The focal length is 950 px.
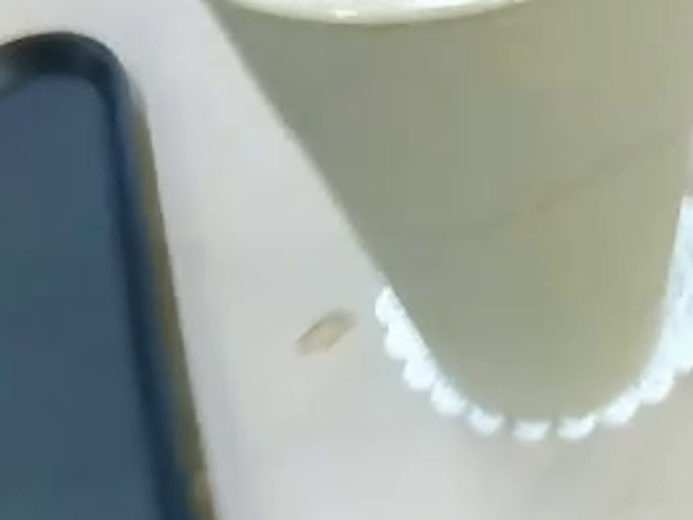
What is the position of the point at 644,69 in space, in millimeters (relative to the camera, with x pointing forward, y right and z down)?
(126, 41, -27)

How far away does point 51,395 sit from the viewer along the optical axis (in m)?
0.28

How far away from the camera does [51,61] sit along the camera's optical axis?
366 millimetres

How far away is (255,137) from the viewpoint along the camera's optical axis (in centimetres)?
32.1

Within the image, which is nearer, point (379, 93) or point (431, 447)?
point (379, 93)

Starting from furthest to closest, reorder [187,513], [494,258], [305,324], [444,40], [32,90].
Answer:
[32,90] > [305,324] > [187,513] > [494,258] > [444,40]

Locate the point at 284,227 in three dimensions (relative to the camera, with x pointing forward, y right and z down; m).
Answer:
(0.297, -0.019, -0.010)

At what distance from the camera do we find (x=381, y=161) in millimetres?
141

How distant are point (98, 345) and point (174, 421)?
1.80 inches

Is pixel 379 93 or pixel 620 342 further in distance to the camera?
pixel 620 342

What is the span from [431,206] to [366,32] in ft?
0.14

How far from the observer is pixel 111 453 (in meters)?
0.27

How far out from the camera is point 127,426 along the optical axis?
269mm

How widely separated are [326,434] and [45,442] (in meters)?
0.09

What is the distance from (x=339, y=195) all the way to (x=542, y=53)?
0.193ft

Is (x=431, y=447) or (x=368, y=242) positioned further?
(x=431, y=447)

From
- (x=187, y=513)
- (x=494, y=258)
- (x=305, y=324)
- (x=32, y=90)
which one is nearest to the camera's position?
(x=494, y=258)

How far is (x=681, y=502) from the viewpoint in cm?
21.9

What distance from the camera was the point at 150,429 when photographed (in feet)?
0.87

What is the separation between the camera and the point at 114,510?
256 mm

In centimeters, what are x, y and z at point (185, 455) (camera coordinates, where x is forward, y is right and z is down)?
(25.2, -4.4, 5.3)

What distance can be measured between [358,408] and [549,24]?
163 millimetres

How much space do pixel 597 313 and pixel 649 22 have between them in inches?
3.20
